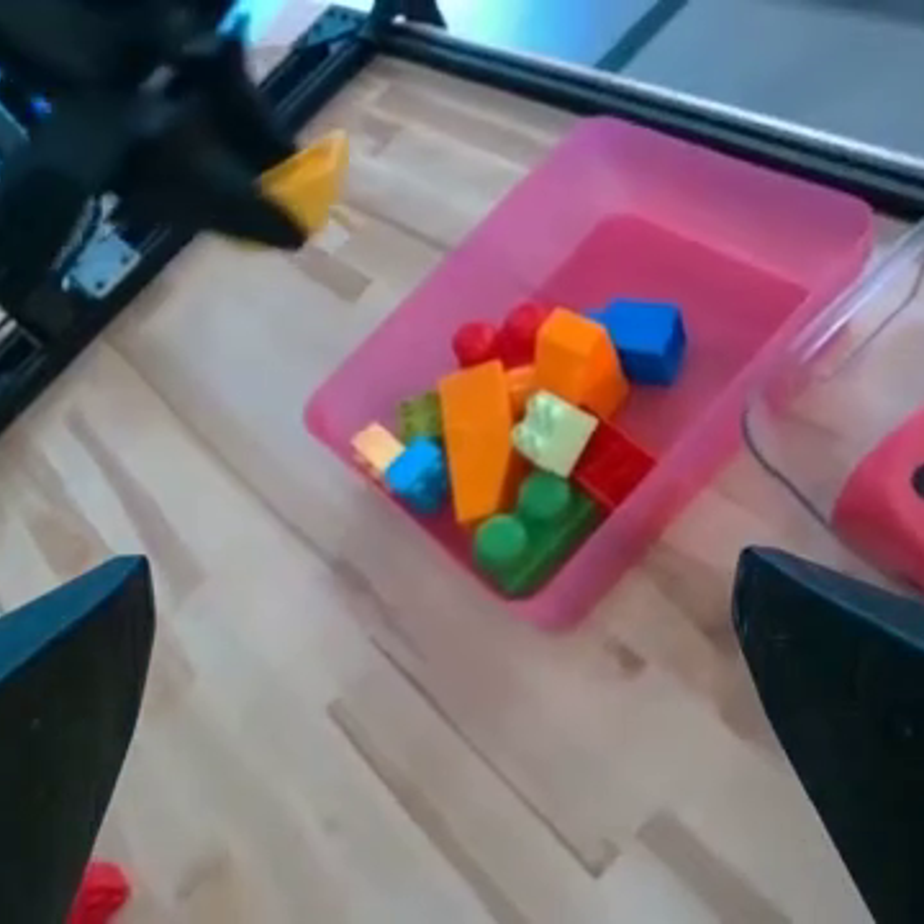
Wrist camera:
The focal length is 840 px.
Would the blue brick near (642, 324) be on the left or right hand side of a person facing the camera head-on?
left
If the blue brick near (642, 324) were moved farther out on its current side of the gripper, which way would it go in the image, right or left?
right
